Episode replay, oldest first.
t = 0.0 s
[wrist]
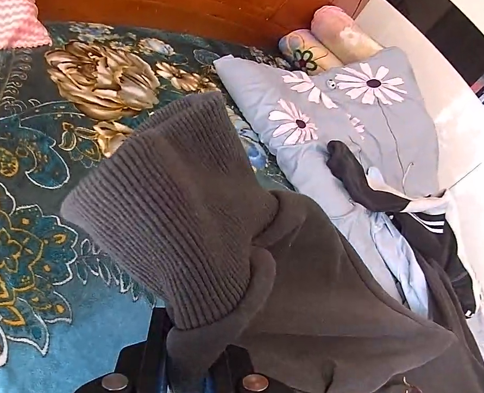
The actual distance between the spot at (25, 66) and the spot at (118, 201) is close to 463 millimeters.
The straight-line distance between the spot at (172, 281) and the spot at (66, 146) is 352 millimeters.
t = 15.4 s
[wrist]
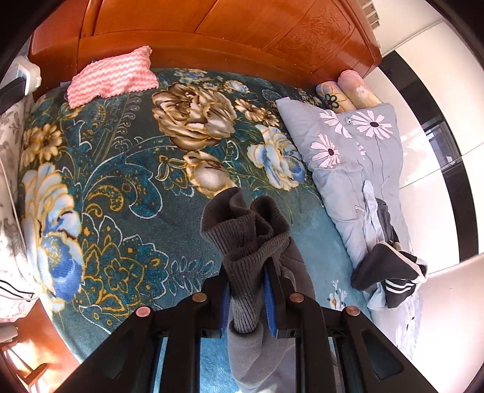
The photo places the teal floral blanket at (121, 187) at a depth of 233 millimeters.
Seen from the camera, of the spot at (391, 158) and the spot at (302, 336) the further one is the spot at (391, 158).
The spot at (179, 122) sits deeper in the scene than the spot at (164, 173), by 44 millimeters.
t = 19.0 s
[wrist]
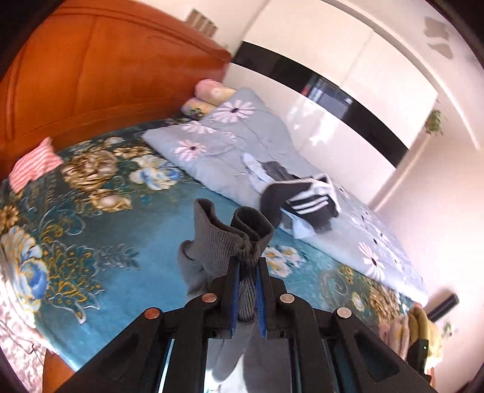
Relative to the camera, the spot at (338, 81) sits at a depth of 1315 millimeters.
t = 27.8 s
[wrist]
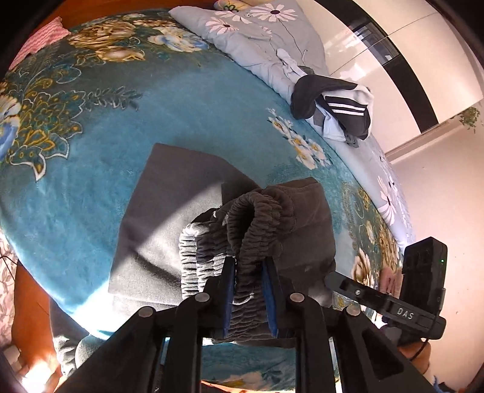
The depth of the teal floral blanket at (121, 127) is 191 millimeters.
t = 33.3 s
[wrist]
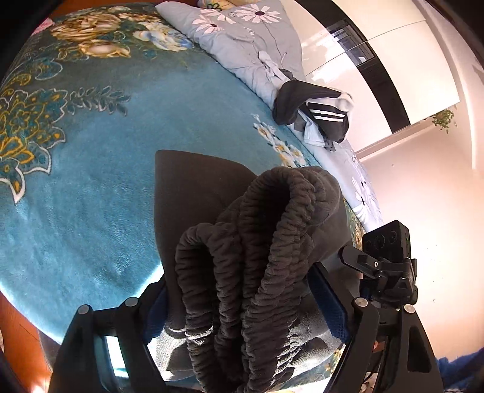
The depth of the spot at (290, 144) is 500 millimeters.
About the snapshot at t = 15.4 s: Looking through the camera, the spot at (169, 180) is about 287 millimeters away.
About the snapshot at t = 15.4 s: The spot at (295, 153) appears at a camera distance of 518 millimeters.
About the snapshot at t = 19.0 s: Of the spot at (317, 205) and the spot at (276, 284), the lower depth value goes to the spot at (276, 284).
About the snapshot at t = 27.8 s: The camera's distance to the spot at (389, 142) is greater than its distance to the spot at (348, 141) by 938 millimeters.
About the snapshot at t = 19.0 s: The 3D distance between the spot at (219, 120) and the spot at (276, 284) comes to 1031 millimeters.
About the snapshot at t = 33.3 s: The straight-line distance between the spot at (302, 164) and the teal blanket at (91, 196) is 499 millimeters.
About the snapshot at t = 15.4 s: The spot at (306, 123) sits 480 millimeters from the camera.
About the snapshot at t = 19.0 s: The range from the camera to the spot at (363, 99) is 1330 millimeters.
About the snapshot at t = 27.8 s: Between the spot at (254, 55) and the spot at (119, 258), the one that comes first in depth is the spot at (119, 258).
